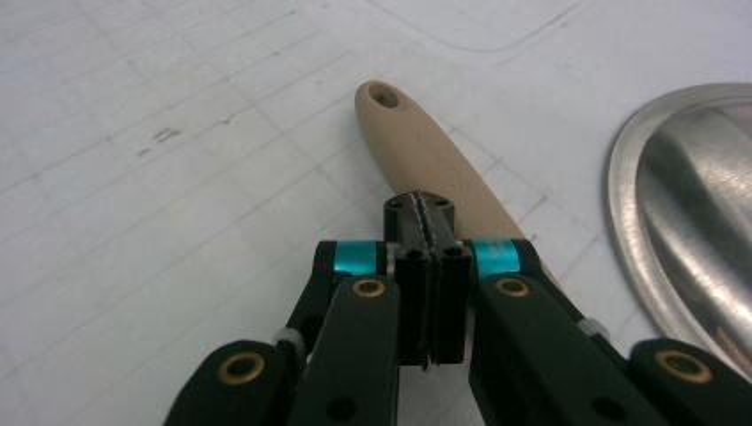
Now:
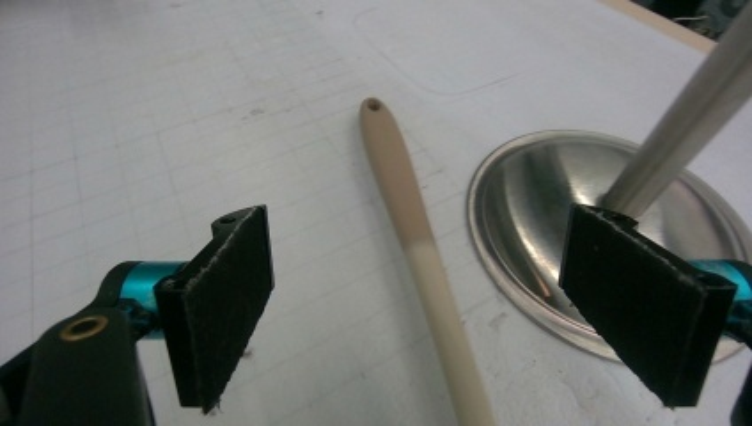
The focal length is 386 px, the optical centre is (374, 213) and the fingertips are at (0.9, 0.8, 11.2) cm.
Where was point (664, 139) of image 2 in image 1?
out of view
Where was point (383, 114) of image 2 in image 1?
[409, 111]
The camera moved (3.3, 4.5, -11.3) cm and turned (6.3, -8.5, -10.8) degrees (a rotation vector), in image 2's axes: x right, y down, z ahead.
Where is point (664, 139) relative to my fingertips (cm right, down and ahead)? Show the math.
In image 1: out of view, so can't triangulate
Depth by eye ≈ 15.5 cm
Right of the camera ≈ 11.8 cm
Down from the camera ≈ -3.0 cm
From the fingertips = (right, down, depth) − fingertips = (11.8, -3.0, 15.5) − (0.9, 0.8, 11.2) = (10.9, -3.8, 4.3) cm
Between the fingers? no
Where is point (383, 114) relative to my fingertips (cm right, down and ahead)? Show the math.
In image 1: (409, 111)
Lens distortion: small
With the camera's turn undone = (409, 111) rotated by (-6.3, 8.5, 10.8) degrees = (481, 167)
Shift in x = 481 − 383 = 98 px
Pixels from centre = 481 − 374 = 107 px
Depth = (focal length × move right − pixels from centre × move ahead) ÷ shift = (386 × 3.3 − 107 × (-11.3)) ÷ 98 = (1273.8 − (-1209.1)) ÷ 98 = 2482.9 ÷ 98 = 25.3 cm
Right of the camera = (x − centre x) × depth ÷ focal length = (383 − 374) × 25.3 ÷ 386 = 0.6 cm
Down from the camera = (y − centre y) × depth ÷ focal length = (114 − 213) × 25.3 ÷ 386 = -6.5 cm
From the fingertips = (right, down, depth) − fingertips = (0.6, -6.5, 25.3) − (0.9, 0.8, 11.2) = (-0.3, -7.3, 14.1) cm
Between the fingers? no
